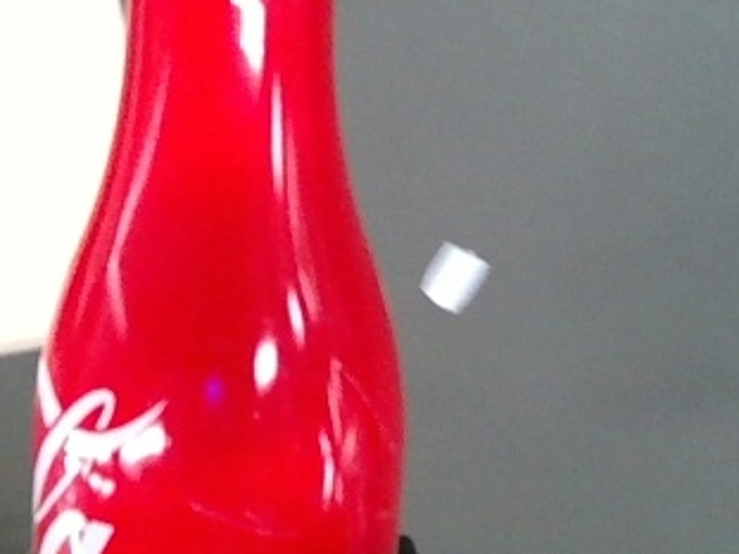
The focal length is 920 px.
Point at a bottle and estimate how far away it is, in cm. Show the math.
Location: (224, 383)
Opposite edges: (57, 311), (390, 324)
Apparent size = √((390 - 57)² + (324 - 311)²) = 333 px
Real size ≈ 4.2 cm
Distance = focal length × real size / apparent size = 920 × 4.2 / 333 = 11.6 cm
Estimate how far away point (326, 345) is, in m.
0.110
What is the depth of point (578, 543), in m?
0.484
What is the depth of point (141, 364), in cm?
10.7
